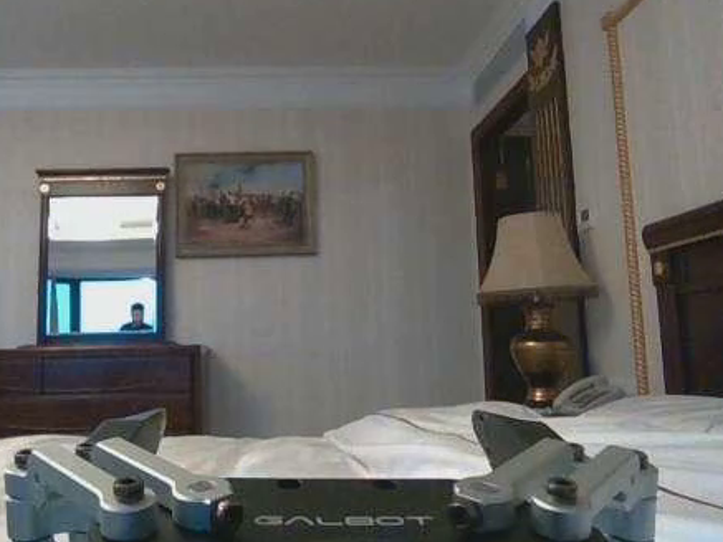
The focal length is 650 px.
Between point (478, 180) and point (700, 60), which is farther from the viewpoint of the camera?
point (478, 180)

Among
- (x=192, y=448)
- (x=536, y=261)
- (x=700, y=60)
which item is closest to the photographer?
(x=192, y=448)

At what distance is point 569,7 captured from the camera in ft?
8.798

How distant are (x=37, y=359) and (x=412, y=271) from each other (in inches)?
79.95

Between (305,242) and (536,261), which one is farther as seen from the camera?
(305,242)

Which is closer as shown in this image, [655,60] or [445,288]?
[655,60]

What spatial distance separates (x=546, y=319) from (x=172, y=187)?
7.099ft

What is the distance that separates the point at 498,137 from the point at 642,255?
5.176ft

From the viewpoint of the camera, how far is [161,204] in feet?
11.610

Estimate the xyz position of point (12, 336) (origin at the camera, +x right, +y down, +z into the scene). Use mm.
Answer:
(-1887, 355, 3328)

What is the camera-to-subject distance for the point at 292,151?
372.2 cm

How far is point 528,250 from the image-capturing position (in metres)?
2.410

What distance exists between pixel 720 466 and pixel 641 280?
1719 mm

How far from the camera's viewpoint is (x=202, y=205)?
11.787 feet

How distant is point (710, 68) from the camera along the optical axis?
6.208ft

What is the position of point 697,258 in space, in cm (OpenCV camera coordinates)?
(92.0, -3.4, 189.4)

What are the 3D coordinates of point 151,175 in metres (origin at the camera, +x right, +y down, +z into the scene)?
(-1.171, -0.532, 3.526)

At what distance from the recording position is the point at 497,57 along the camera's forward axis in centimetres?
347.2

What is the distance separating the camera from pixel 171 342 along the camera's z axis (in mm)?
3355

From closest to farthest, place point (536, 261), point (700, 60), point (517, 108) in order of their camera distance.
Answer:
1. point (700, 60)
2. point (536, 261)
3. point (517, 108)

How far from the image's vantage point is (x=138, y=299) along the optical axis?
3.449 m

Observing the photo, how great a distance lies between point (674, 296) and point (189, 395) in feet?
6.716

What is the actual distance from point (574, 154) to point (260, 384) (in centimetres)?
195.0
